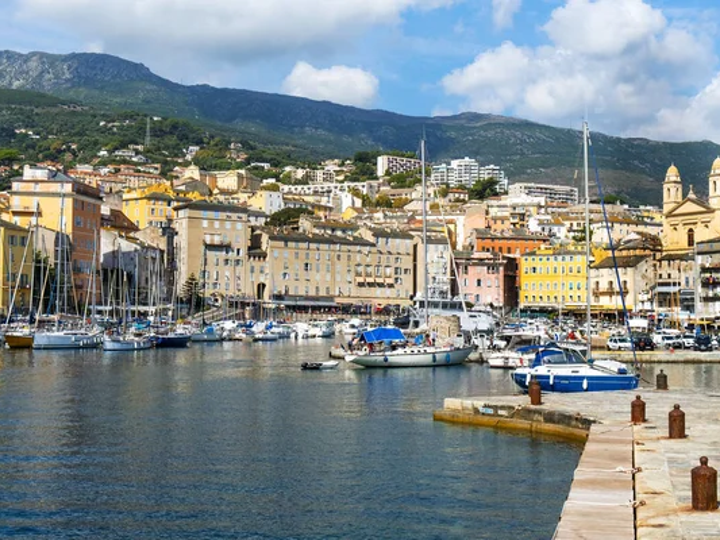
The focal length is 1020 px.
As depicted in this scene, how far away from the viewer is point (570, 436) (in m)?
27.9

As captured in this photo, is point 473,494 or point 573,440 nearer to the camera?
point 473,494

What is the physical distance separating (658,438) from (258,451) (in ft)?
34.9

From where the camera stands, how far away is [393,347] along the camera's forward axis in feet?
201

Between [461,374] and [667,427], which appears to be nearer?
[667,427]

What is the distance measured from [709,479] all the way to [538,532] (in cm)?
434

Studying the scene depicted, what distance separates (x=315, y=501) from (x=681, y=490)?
7841 mm

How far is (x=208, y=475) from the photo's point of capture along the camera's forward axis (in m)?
24.1

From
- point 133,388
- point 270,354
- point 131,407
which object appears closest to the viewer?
point 131,407

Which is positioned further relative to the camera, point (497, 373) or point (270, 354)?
point (270, 354)

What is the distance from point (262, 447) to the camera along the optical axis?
28.4 metres

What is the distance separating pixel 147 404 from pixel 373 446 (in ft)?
44.7

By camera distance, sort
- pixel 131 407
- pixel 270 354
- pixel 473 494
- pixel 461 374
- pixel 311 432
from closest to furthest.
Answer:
pixel 473 494
pixel 311 432
pixel 131 407
pixel 461 374
pixel 270 354

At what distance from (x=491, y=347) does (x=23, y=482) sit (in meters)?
53.5

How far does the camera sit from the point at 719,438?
22640 mm

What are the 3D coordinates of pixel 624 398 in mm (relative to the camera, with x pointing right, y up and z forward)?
(8489, -4137, 32668)

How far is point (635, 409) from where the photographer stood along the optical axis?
2563 cm

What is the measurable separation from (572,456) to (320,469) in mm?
6347

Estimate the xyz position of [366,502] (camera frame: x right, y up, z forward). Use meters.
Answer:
(0.14, -4.86, 21.26)

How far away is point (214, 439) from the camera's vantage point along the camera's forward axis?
30.0 meters

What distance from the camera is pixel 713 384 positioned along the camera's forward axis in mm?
51612

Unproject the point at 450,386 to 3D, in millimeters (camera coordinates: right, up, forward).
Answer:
(4274, -5519, 48163)

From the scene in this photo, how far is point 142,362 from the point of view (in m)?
63.9
